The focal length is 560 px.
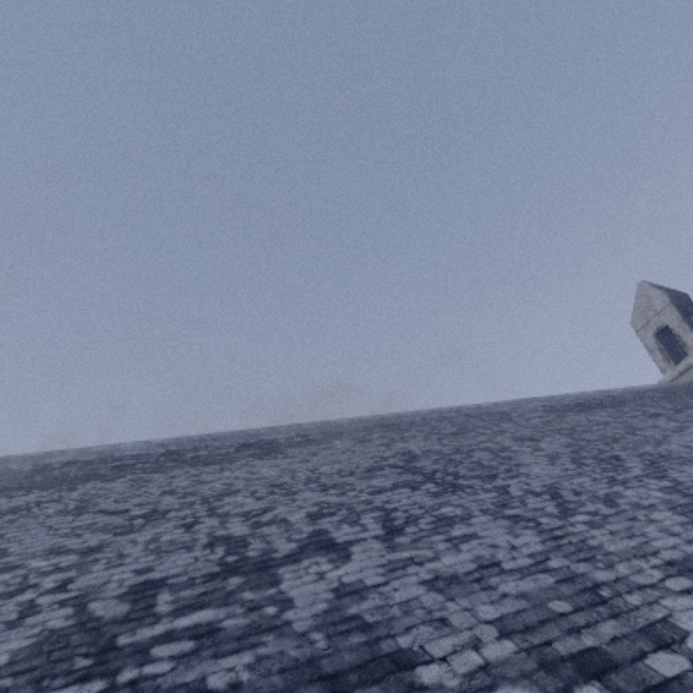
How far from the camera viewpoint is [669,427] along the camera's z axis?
11.7 metres

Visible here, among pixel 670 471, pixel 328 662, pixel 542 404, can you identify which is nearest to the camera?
pixel 328 662

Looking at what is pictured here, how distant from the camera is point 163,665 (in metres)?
4.47

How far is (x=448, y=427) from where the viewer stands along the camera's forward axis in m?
12.1

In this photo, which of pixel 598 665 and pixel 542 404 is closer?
pixel 598 665

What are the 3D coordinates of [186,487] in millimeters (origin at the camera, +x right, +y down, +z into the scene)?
(-2473, 2237, 8727)

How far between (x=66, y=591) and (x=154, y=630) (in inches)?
53.0

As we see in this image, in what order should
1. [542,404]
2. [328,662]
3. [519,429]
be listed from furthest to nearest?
[542,404], [519,429], [328,662]

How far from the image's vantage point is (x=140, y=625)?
16.6 feet

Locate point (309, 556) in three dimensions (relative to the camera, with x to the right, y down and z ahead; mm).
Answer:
(-415, 2423, 6292)

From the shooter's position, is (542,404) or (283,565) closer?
(283,565)

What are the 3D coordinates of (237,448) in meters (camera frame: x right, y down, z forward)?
(-2.06, 2.01, 10.71)

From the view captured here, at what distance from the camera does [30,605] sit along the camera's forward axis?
17.9 ft

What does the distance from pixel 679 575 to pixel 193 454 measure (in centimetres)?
790

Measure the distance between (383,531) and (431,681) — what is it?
8.82 feet

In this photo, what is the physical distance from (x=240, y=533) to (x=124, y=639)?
2.22 meters

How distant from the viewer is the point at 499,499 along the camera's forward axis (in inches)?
308

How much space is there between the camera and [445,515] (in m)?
7.32

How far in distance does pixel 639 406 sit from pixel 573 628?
10447mm

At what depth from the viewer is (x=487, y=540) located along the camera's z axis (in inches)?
258

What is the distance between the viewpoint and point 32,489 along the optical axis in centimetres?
885

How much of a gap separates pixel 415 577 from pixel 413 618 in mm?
709

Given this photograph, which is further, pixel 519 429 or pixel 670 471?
pixel 519 429
